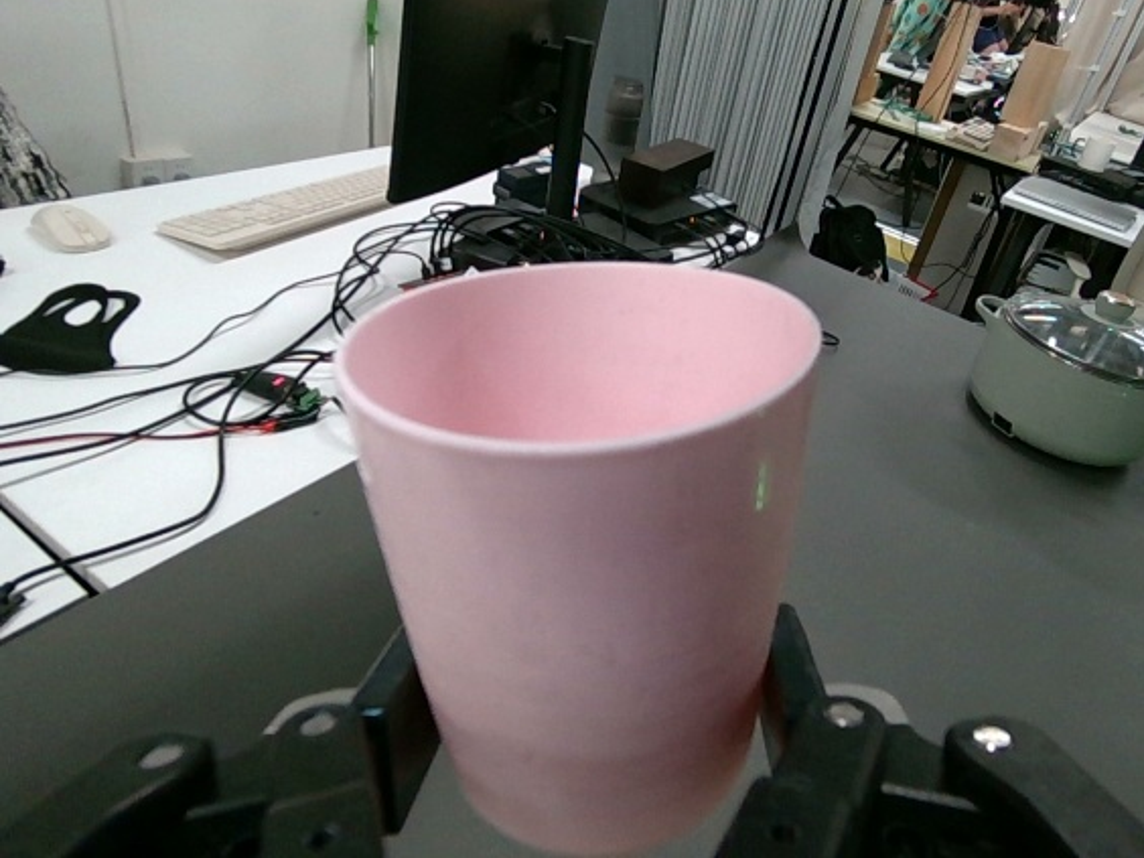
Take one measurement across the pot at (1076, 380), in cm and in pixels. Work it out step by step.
Physical size ≈ 20.4 cm
Opposite edges: (1093, 303), (1093, 463)
Apparent size = 463 − 303 = 160 px
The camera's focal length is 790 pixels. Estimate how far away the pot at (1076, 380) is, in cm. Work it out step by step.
Distance = focal length × physical size ÷ apparent size = 790 × 20.4 ÷ 160 = 100.7 cm
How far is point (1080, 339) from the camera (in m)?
0.95
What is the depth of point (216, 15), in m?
2.09
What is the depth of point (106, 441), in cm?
70.4
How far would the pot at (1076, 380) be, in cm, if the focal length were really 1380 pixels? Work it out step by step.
Distance = focal length × physical size ÷ apparent size = 1380 × 20.4 ÷ 160 = 175.9 cm
